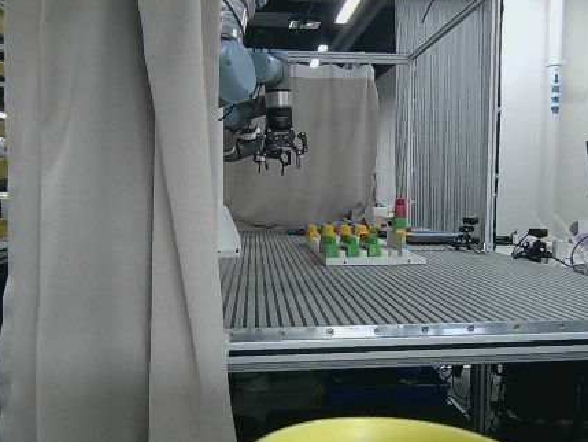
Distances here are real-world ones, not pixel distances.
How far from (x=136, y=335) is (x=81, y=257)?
123 millimetres

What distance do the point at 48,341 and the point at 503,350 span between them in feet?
2.299

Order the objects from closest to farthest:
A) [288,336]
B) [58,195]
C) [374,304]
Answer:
1. [58,195]
2. [288,336]
3. [374,304]

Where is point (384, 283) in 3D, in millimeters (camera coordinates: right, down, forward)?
(211, 145, 1472)

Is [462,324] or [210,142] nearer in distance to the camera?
[210,142]

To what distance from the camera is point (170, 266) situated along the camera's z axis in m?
0.830

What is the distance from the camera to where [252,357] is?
100.3 cm

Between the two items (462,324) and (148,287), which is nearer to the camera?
(148,287)

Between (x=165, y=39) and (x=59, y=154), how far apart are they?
0.637 feet

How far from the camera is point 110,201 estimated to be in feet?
2.726

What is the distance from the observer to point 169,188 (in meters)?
0.810

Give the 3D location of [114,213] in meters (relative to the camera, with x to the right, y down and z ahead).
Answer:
(-0.229, -0.009, 0.832)

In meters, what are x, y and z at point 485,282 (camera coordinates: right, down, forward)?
(0.455, 0.144, 1.485)

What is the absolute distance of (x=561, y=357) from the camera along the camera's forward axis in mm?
1055

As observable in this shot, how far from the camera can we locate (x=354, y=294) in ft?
4.337

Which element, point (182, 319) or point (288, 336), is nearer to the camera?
point (182, 319)

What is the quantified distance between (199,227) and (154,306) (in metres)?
0.118

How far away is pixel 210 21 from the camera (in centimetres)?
87.1

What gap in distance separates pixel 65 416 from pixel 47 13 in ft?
1.649

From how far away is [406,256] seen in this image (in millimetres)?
1851

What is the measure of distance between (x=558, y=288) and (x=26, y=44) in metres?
1.138

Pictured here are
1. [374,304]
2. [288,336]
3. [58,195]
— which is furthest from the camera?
[374,304]

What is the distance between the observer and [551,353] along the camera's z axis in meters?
1.042
